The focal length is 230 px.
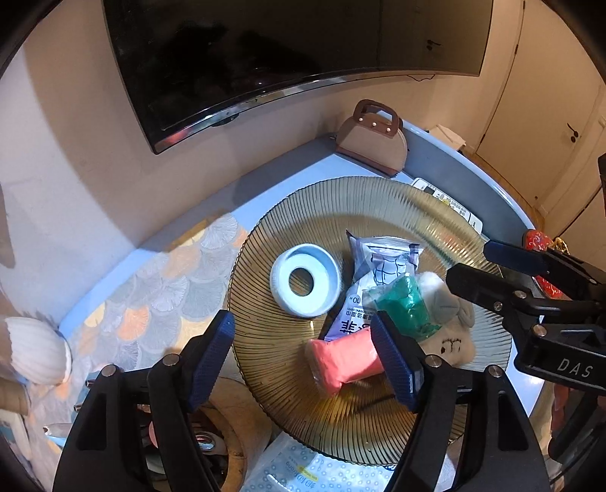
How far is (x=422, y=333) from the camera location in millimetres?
147

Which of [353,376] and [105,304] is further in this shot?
[105,304]

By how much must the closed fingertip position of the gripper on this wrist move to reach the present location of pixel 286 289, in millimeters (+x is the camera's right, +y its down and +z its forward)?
(-13, -2, 75)

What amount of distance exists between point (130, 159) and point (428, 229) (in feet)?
1.185

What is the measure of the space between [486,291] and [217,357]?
5.09 inches

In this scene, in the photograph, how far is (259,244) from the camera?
195mm

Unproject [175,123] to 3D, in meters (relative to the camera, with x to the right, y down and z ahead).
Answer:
(-0.085, -0.088, 0.124)

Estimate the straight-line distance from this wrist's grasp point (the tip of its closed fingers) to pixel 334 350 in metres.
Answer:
0.061

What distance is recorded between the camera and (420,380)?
0.064m

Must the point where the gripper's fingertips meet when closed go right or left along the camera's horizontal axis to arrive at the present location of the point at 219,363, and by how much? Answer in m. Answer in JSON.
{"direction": "left", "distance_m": 0.035}

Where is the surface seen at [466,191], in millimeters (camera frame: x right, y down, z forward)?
(242, -89, 270)

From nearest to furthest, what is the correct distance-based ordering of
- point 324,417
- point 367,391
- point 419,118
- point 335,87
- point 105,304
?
1. point 324,417
2. point 367,391
3. point 105,304
4. point 335,87
5. point 419,118

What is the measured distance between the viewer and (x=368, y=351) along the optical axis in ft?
0.526

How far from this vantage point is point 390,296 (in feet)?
0.549

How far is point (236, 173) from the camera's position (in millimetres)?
324

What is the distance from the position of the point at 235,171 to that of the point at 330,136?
19.0cm

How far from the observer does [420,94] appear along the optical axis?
500 millimetres

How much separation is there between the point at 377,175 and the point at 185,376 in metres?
0.355

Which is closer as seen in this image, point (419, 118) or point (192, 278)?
point (192, 278)

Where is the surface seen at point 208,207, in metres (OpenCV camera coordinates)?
(-0.129, -0.062, 0.304)

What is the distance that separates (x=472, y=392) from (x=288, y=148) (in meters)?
0.388

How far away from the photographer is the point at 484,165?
1544 millimetres

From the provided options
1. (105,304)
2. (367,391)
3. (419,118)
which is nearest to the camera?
(367,391)

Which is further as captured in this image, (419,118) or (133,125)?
(419,118)

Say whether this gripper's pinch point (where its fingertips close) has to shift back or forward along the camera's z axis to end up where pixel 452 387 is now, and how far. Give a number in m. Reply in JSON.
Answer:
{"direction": "back", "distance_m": 0.076}

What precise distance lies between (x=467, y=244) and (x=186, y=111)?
0.296 m

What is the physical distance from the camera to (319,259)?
23.1 centimetres
